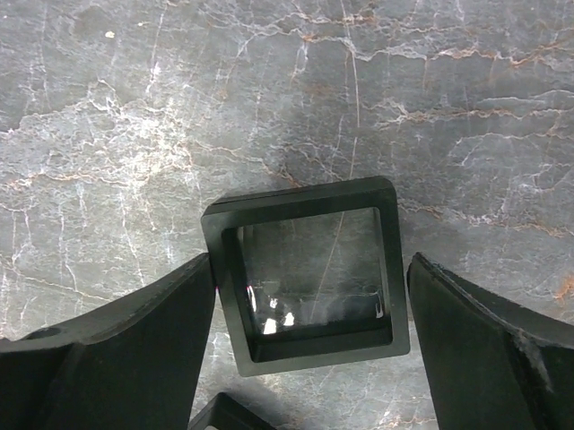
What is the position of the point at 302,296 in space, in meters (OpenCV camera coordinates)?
(0.007, 0.035, 0.167)

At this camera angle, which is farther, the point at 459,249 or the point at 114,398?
the point at 459,249

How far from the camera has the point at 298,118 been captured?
0.146 meters

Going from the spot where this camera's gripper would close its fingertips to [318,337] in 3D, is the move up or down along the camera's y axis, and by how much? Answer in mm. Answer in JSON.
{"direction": "down", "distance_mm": 35}

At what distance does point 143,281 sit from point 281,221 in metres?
0.067

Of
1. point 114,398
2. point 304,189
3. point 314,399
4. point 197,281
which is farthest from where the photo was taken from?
point 314,399

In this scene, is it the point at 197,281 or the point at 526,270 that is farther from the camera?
the point at 526,270

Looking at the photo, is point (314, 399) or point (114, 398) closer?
point (114, 398)

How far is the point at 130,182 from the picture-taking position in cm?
15.9

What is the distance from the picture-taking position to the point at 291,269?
16.4 cm

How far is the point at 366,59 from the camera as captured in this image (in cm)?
13.8

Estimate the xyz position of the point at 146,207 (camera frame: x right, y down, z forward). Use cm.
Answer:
(-5.6, -0.3, 16.2)

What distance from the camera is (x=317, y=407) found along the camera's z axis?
18.4 cm

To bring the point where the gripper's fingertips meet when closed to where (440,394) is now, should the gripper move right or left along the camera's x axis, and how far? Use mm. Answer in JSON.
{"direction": "right", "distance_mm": 36}

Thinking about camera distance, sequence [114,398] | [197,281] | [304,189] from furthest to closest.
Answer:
[304,189] → [197,281] → [114,398]

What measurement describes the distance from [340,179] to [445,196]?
0.042 metres

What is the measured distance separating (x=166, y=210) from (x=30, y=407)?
0.107 meters

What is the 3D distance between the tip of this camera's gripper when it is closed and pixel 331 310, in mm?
32

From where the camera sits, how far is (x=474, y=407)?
3.40 inches

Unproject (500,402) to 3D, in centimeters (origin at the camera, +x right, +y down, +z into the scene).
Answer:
(4.3, 3.8, 7.4)

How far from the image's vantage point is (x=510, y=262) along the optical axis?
155 millimetres

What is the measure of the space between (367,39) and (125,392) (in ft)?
0.422

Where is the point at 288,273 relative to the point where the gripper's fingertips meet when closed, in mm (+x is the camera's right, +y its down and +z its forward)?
(-9, 8, 15)

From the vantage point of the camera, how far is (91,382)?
7.0 cm

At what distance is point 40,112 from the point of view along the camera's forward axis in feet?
0.505

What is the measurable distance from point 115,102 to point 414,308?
136mm

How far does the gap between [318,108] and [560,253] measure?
4.57 inches
